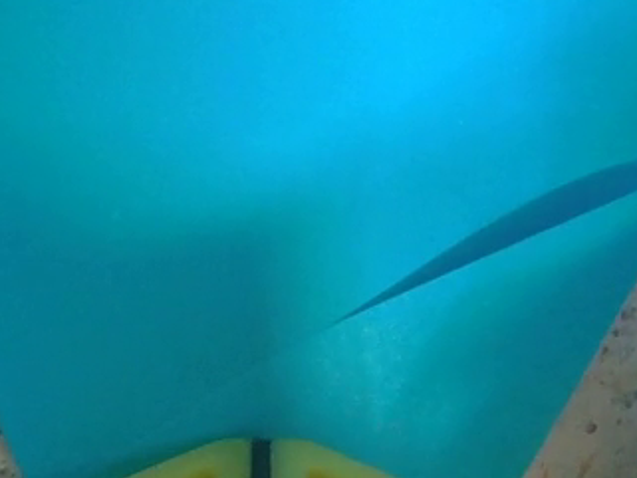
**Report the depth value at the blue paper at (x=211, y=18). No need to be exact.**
Depth: 0.08 m.

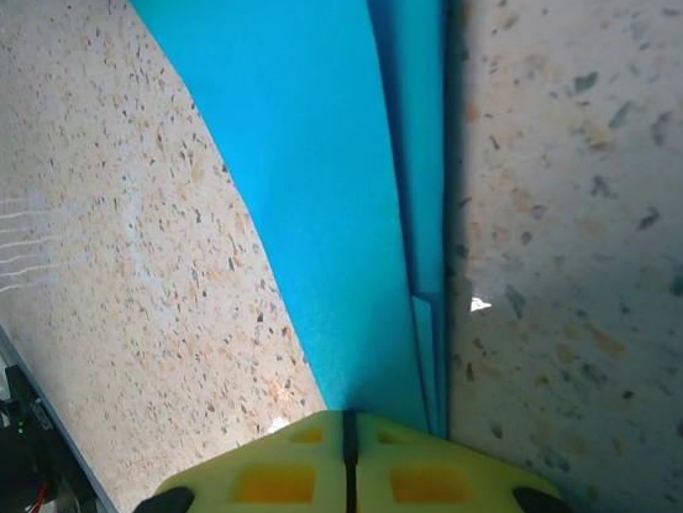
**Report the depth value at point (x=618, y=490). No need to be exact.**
Depth: 0.06 m.

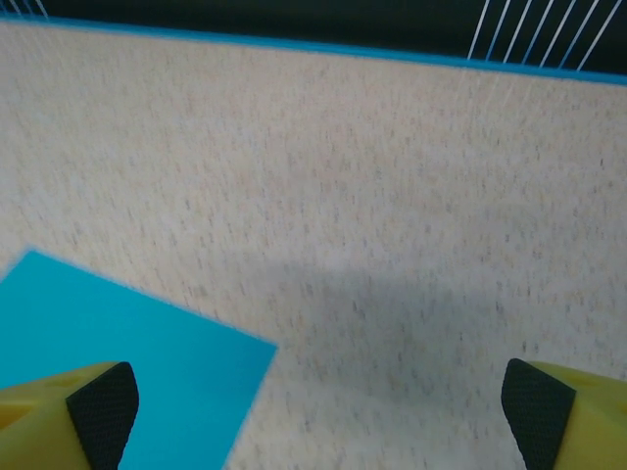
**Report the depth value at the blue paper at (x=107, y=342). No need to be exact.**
Depth: 0.23 m.

